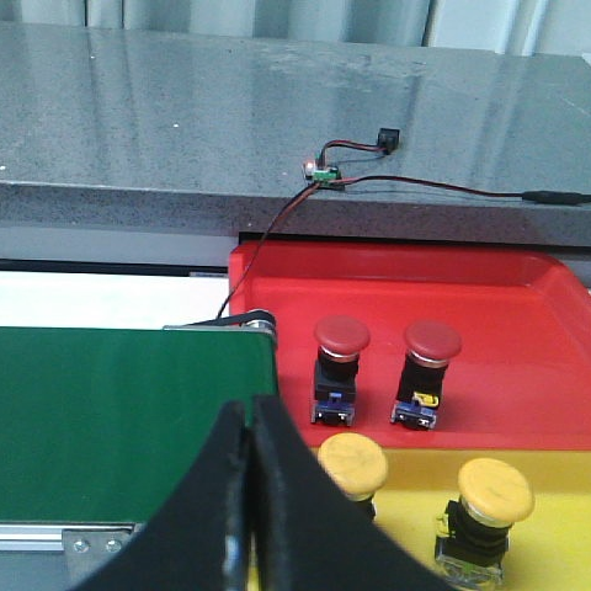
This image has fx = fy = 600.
To separate the yellow button near [493, 486] from the red button near [342, 335] by inserting the gripper between them, on which side of the red button near [342, 335] does it enter in the image, left or right? Answer: Right.
If the yellow button near [493, 486] and the red button near [342, 335] got mixed up and traded places, where would the yellow button near [493, 486] sit relative to the red button near [342, 335] afterward, left or right? Answer: Left.
Turning the camera which way, right or left, would succeed in moving the red tray near [546, 376] toward the centre of the frame? Answer: Right.
